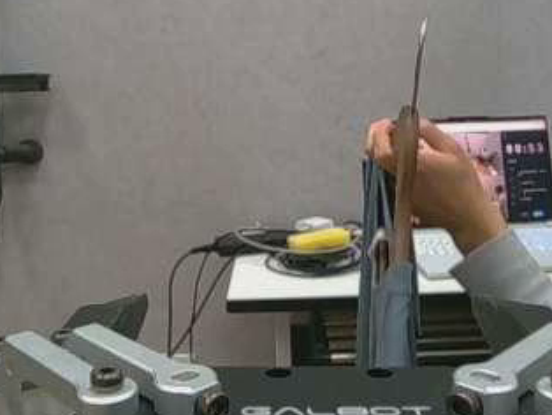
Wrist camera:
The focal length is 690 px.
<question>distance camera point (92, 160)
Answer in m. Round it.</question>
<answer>It's about 1.63 m away.</answer>
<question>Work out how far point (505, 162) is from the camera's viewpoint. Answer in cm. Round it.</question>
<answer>144 cm from the camera.</answer>
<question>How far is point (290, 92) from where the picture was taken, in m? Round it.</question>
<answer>About 1.60 m from the camera.</answer>
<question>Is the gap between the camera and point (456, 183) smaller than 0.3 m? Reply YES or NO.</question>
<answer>NO</answer>
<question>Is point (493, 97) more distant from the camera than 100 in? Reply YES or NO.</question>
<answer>NO</answer>
